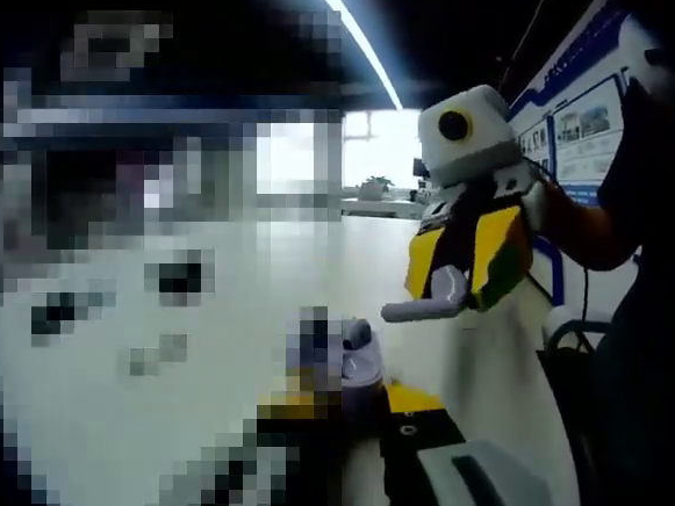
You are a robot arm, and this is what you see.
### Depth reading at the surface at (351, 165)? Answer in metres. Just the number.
4.271

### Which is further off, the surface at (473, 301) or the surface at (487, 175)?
surface at (487, 175)

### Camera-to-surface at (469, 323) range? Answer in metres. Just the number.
0.176

